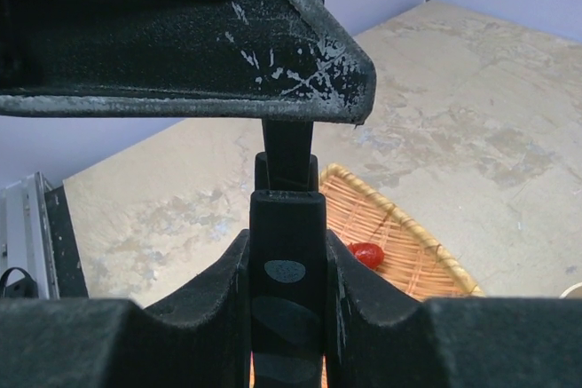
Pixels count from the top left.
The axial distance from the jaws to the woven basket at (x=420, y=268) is 8.0 cm.
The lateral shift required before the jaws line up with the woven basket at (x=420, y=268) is 10.6 cm right.
